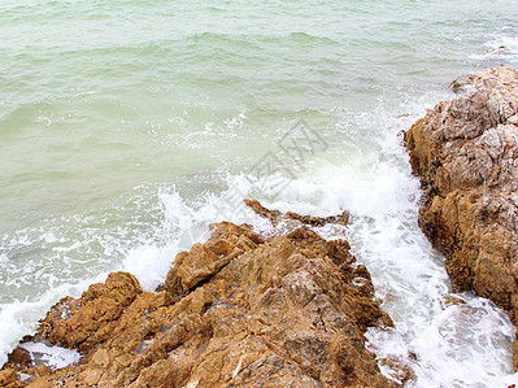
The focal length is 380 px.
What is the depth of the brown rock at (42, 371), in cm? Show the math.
Edge pixels: (34, 370), (51, 370)
True size: about 26.9 cm
Size in the image = 51 - 34 = 17 px
Distance from the camera = focal length * true size / size in the image = 380 * 26.9 / 17 = 601.3 cm
